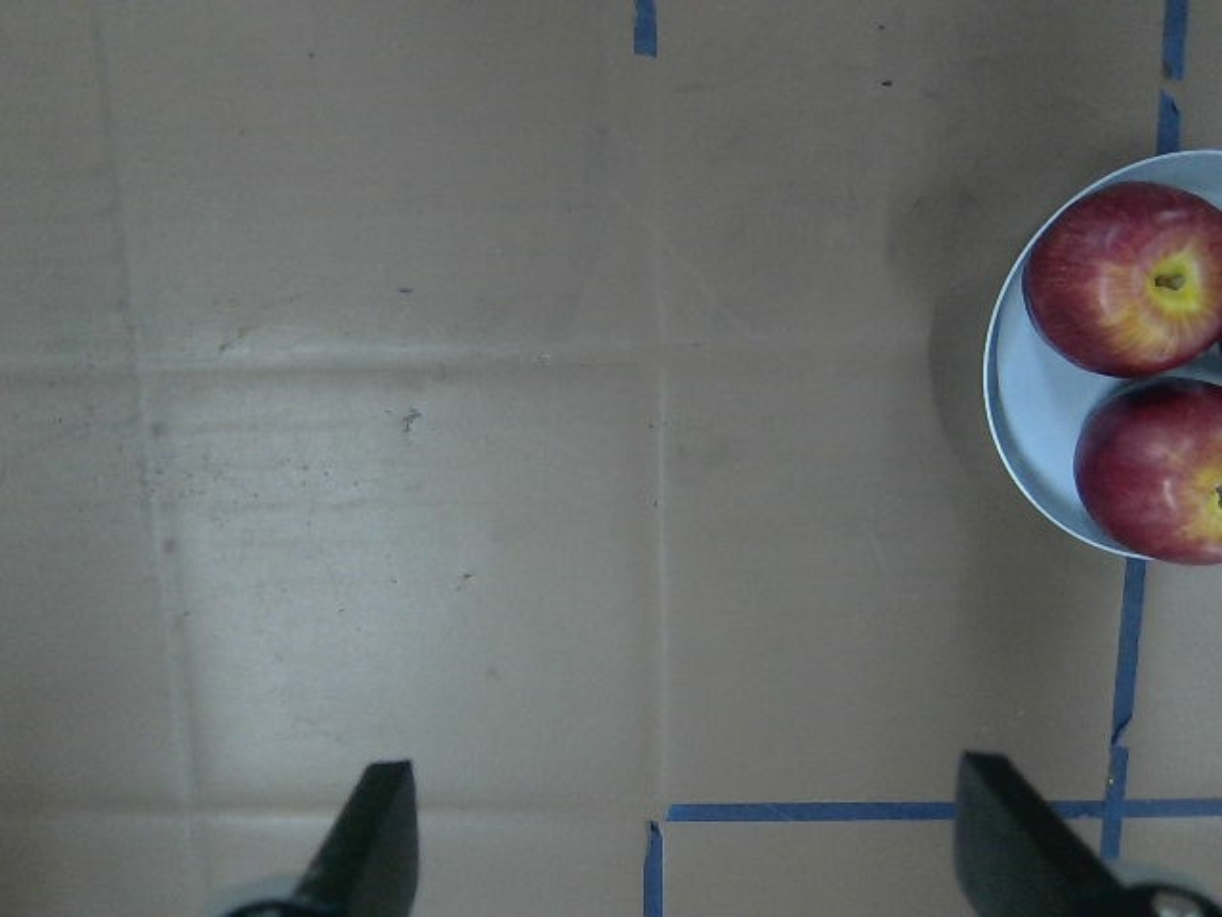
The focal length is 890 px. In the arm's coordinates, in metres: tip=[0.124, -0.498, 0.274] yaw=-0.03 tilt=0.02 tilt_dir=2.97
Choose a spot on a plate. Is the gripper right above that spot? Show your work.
Plate: pixel (1041, 400)
Going straight down, the gripper lands at: (655, 524)
Offset right in the image ≈ 0.177 m
Offset up in the image ≈ 0.057 m
Image right, in the arm's axes = (cos(yaw), sin(yaw)) = (cos(-0.03), sin(-0.03)) = (1.000, -0.030)
Image up, in the arm's axes = (-sin(yaw), cos(yaw)) = (0.030, 1.000)
Move = offset right · image right + offset up · image up = 0.177 · (1.000, -0.030) + 0.057 · (0.030, 1.000) = (0.179, 0.052) m
Goal = tip + move = (0.124, -0.498) + (0.179, 0.052) = (0.303, -0.446) m
Length of the move = √(0.179² + 0.052²) = 0.186 m
Lined up (within 0.02 m)? 0.186 ≥ 0.02, so no
